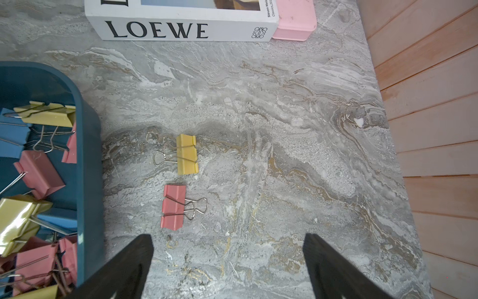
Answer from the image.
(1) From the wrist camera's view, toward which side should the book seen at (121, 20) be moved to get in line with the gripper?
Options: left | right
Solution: right
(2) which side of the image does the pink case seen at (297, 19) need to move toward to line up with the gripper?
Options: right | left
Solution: left
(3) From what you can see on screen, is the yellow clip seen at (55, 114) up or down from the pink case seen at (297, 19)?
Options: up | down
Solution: down
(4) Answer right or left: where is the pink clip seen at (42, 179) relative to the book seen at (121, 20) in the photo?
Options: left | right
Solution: left
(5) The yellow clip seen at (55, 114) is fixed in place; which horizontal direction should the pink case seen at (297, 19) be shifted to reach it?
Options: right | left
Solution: left
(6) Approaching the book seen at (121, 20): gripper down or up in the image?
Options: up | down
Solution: up
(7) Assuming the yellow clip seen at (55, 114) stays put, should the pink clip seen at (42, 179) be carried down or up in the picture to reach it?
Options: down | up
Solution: up
